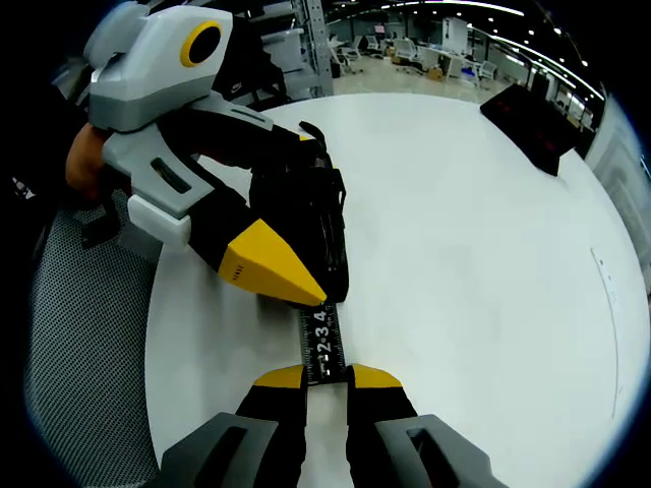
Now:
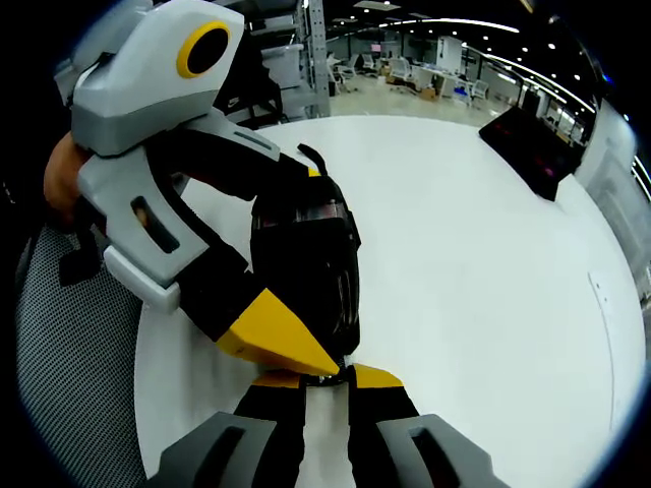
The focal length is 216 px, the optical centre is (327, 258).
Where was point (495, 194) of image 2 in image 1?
[495, 167]
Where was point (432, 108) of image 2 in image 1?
[439, 88]
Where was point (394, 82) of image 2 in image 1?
[399, 63]
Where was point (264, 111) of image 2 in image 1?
[268, 94]
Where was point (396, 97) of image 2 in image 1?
[402, 77]
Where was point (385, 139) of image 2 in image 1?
[385, 115]
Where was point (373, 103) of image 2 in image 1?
[379, 83]
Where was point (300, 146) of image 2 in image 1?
[301, 124]
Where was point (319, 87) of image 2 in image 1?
[322, 69]
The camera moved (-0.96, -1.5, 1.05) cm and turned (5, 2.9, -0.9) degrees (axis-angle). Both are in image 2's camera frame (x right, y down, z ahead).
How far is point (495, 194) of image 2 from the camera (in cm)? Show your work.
Match in image 1: (495, 167)
Lens distortion: too large to triangulate
Depth ≈ 22.1 cm
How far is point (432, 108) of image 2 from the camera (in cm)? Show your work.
Match in image 1: (439, 88)
Lens distortion: too large to triangulate
Depth ≈ 234.3 cm
